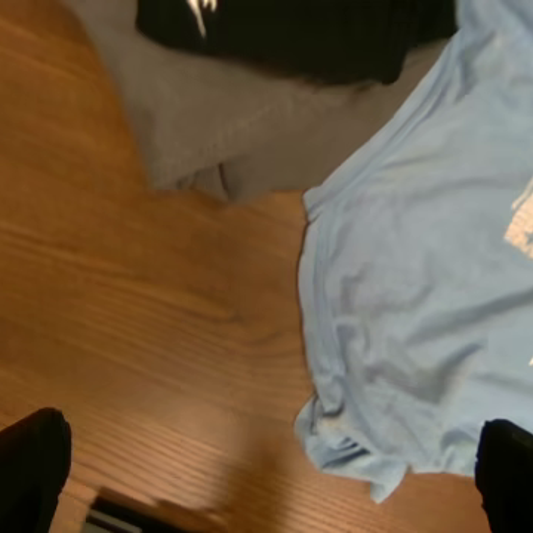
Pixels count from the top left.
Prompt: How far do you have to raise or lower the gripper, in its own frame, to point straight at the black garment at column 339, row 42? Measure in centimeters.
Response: up by 6.7

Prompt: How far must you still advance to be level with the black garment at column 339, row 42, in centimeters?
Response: 24.0

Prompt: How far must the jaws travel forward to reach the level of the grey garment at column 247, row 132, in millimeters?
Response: 261

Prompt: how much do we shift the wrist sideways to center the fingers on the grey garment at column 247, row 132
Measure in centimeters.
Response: left by 2.0

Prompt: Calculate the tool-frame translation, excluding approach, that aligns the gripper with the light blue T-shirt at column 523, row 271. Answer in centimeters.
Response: right by 20.8 / down by 11.0

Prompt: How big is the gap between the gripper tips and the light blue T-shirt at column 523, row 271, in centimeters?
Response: 37.6

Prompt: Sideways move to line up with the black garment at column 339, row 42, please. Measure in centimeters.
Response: right by 3.7

